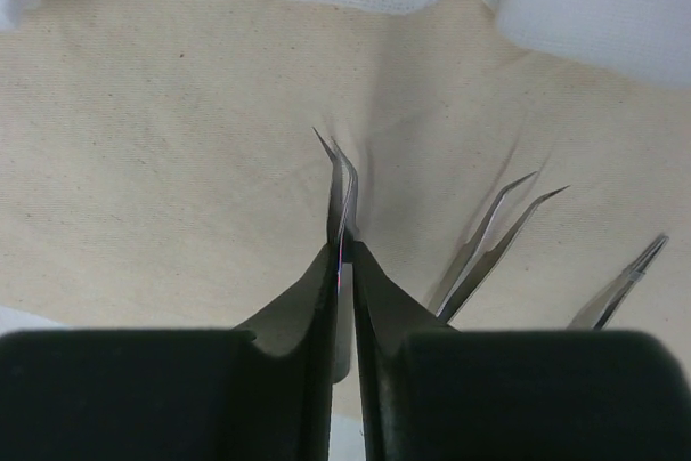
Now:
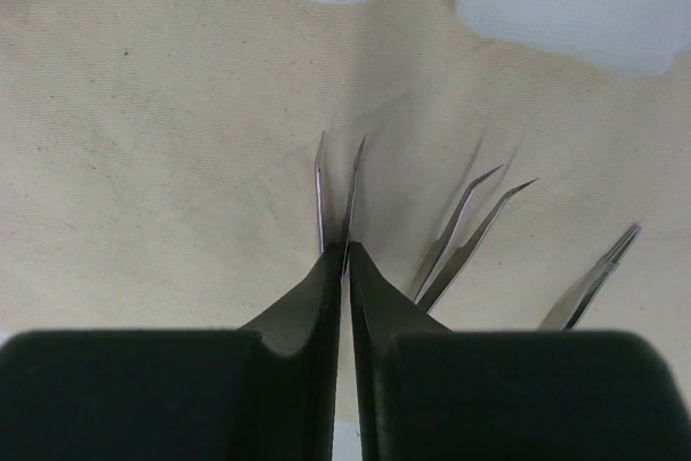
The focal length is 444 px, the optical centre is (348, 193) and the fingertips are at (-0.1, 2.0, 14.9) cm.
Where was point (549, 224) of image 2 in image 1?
[576, 231]
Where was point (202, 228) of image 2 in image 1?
[241, 224]
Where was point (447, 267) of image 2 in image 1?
[475, 270]
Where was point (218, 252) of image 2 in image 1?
[255, 248]
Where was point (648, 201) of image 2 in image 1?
[676, 212]
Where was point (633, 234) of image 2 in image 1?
[660, 244]
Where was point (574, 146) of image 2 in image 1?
[604, 156]
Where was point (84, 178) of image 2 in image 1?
[134, 173]
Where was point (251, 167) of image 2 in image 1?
[292, 165]
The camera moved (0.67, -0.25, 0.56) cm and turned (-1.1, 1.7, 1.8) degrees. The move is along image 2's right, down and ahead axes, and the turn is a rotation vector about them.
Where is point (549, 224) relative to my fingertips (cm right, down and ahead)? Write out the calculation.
Same point in image 1: (576, 231)
Lens distortion: small, but the parallax is too slight for a reliable depth
Depth by eye ≈ 14.5 cm
Right of the camera = (x - centre x) · depth / focal length = (549 - 348) · 14.5 / 444 = 6.6 cm
Down from the camera = (y - centre y) · depth / focal length = (224 - 193) · 14.5 / 444 = 1.0 cm
Offset = (right, down, depth) - fingertips = (6.6, 1.0, 14.5) - (-0.1, 2.0, 14.9) = (6.7, -1.0, -0.4) cm
Between the fingers? no
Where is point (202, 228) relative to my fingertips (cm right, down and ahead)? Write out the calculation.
Same point in image 1: (241, 224)
Lens distortion: small
Corrected for the turn = (241, 224) rotated by (1.1, -1.7, -1.8) degrees = (228, 219)
Disparity in x = 228 - 202 = 26 px
Pixels from centre = 228 - 348 = -120 px
Depth = (focal length · move right - pixels from centre · move ahead) / disparity = (444 · 0.67 - (-120) · 0.56) / 26 = (297.48 - (-67.2)) / 26 = 364.68 / 26 = 14.0 cm
Right of the camera = (x - centre x) · depth / focal length = (202 - 348) · 14.0 / 444 = -4.6 cm
Down from the camera = (y - centre y) · depth / focal length = (228 - 193) · 14.0 / 444 = 1.1 cm
Offset = (right, down, depth) - fingertips = (-4.6, 1.1, 14.0) - (-0.1, 2.0, 14.9) = (-4.5, -0.9, -0.9) cm
Between the fingers? maybe
